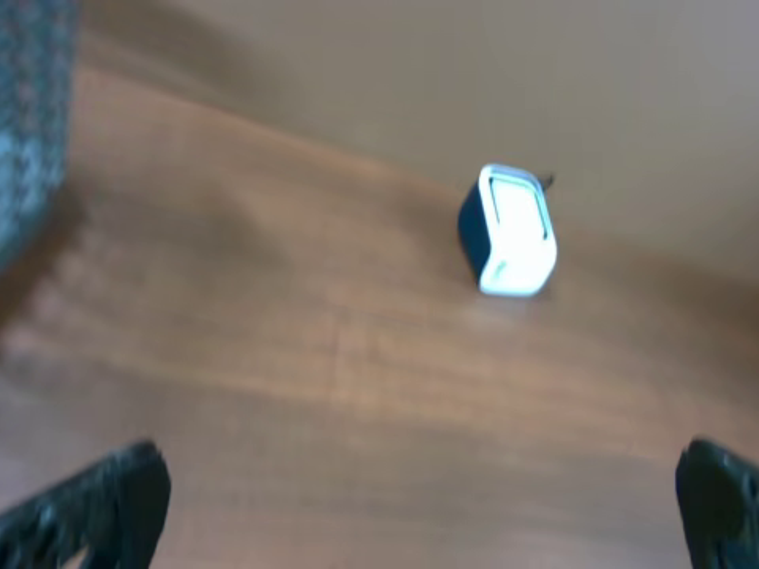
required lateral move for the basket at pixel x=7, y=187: left
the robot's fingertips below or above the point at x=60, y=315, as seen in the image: below
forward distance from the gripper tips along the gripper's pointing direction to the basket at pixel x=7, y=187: 223 mm
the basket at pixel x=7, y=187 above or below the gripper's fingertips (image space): above
